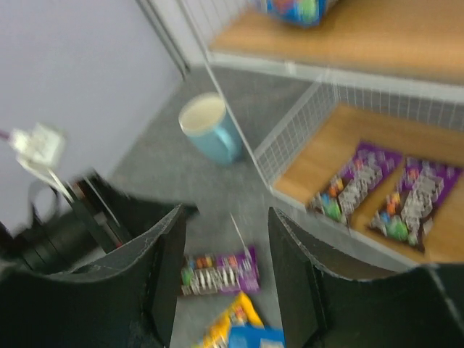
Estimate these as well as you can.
Relative to the wooden board @ (330, 148), is steering to the right a move away from or toward it?

toward

For someone facing the lens head-on, which arm, left or right, would have to reach across their body to touch the purple bag @ (403, 219)?

right

